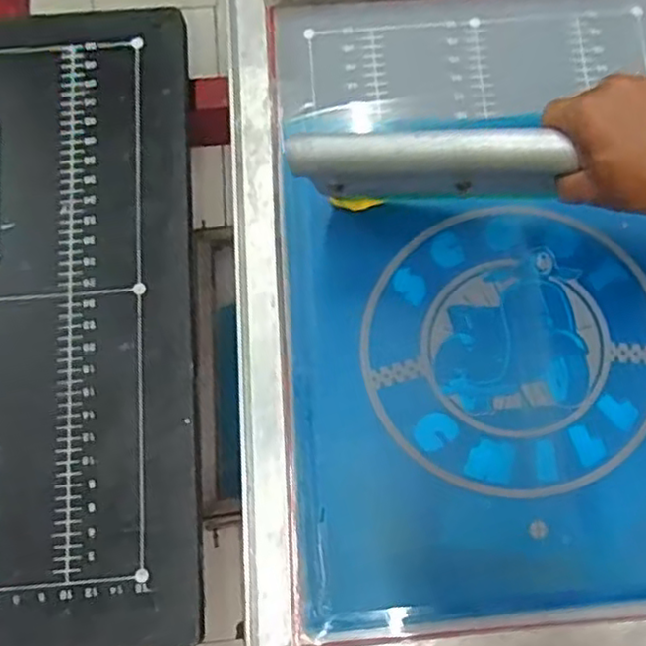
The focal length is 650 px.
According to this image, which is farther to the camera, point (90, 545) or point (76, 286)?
point (76, 286)

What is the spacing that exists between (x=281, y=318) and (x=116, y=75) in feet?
0.988

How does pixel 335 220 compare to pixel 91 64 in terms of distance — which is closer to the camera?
pixel 335 220

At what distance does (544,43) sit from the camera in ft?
2.242

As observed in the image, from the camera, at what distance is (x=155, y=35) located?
2.392 feet

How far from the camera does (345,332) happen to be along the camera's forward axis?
0.584m

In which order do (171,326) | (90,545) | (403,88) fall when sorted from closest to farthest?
(90,545), (171,326), (403,88)

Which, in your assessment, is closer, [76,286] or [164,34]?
[76,286]

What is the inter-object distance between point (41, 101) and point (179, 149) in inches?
5.50

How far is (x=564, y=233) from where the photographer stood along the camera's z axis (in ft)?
1.976

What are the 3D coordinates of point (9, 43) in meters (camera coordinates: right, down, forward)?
(-0.287, -0.249, 0.740)

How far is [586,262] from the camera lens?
58.6 cm

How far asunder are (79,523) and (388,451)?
0.859 ft

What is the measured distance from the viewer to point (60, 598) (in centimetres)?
52.8

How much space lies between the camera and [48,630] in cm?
51.9

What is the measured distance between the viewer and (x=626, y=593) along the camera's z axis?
1.537ft

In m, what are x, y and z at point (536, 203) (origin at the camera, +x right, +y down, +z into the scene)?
(0.199, -0.104, 0.612)

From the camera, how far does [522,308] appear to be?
574 millimetres

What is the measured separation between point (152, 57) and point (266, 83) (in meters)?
0.127

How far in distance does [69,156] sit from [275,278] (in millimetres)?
239

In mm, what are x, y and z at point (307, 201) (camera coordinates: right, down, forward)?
(-8, -102, 638)

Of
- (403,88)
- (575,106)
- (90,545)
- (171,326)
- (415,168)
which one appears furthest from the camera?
(403,88)

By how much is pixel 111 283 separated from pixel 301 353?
0.183 meters
